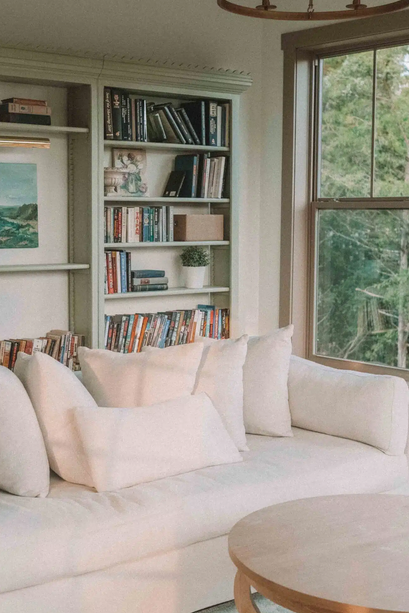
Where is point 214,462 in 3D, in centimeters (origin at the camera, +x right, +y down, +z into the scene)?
(4, 61, 348)

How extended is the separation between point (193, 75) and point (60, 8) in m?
0.83

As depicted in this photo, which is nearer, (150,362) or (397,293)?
(150,362)

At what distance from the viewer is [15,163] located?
4.82m

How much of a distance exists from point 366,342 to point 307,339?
47 cm

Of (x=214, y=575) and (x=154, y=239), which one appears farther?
(x=154, y=239)

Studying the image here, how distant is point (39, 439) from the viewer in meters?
3.19

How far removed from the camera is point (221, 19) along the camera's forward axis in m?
5.61

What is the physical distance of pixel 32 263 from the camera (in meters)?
4.93

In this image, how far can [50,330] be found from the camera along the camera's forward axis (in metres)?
5.03

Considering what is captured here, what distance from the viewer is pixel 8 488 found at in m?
3.09

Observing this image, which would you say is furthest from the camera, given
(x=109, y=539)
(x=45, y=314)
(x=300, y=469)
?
(x=45, y=314)

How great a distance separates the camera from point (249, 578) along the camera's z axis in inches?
98.0

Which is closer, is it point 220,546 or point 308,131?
point 220,546

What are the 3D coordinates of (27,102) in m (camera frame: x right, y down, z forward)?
(-0.92, -1.06, 4.63)

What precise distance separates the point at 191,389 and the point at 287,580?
1388 millimetres

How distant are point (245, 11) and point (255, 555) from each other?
6.20 ft

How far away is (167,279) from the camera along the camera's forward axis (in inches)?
216

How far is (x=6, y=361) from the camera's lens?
186 inches

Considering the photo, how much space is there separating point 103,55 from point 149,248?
125 cm

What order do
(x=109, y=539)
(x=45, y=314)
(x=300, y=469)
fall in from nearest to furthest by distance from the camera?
(x=109, y=539), (x=300, y=469), (x=45, y=314)

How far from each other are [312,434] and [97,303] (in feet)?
4.96

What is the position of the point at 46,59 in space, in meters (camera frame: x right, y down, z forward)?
(-0.80, -1.25, 4.52)
